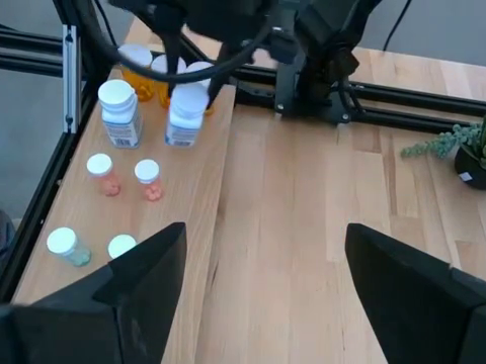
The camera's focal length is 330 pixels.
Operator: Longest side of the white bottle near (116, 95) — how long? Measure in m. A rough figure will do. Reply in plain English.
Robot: It comes to about 0.09 m.
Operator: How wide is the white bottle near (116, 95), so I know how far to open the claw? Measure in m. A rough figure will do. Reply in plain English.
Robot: Something like 0.04 m.
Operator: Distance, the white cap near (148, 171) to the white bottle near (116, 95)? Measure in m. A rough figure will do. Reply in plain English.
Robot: Just about 0.10 m.
